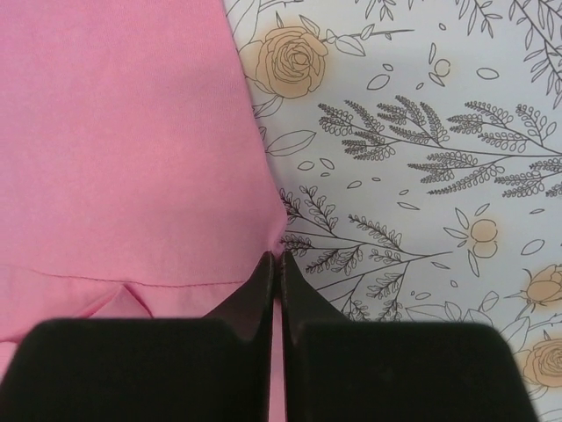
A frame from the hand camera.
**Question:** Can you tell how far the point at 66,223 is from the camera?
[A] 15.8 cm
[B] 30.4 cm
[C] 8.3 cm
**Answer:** A

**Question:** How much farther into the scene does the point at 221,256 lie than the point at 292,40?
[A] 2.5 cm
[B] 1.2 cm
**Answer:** A

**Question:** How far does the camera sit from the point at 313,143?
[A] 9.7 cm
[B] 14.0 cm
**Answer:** B

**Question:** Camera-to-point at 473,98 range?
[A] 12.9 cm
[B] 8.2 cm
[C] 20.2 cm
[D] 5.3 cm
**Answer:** A

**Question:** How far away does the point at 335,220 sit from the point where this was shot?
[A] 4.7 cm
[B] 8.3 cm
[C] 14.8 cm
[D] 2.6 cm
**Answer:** C

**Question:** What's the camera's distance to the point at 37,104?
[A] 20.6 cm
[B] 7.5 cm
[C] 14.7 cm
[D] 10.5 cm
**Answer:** C

